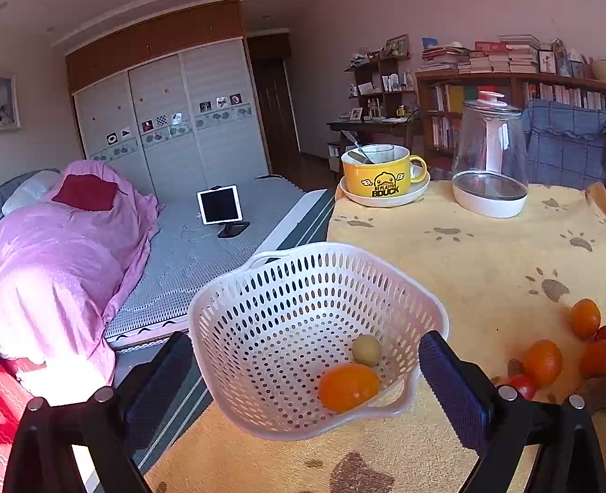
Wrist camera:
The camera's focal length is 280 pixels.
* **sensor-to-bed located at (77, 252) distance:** 845 millimeters
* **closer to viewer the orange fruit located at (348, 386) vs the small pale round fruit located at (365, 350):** the orange fruit
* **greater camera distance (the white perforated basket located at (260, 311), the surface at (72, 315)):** the surface at (72, 315)
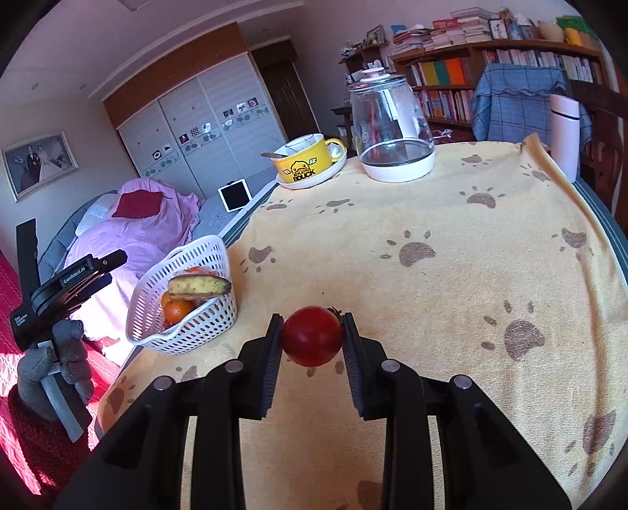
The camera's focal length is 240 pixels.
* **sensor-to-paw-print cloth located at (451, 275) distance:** 221 millimeters
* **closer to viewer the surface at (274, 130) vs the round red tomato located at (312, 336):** the round red tomato located at (312, 336)
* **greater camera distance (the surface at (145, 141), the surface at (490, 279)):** the surface at (145, 141)
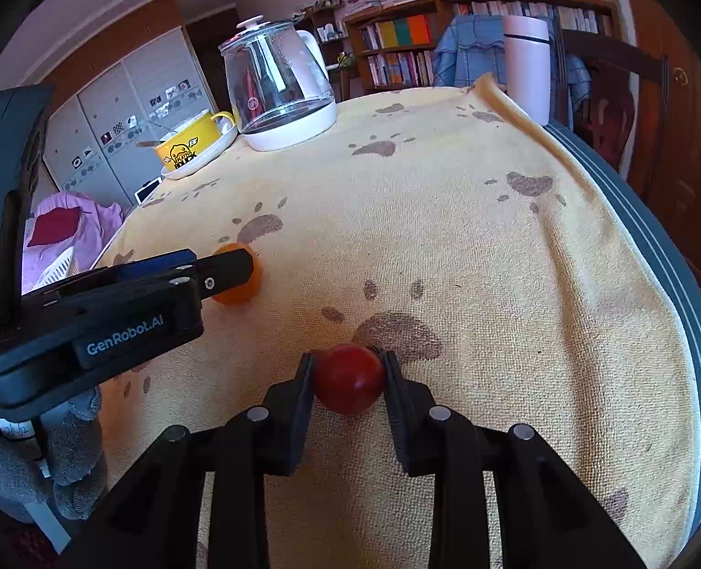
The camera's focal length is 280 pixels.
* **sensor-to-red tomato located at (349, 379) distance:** 100 millimeters
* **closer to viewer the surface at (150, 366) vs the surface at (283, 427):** the surface at (283, 427)
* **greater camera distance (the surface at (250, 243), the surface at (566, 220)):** the surface at (250, 243)
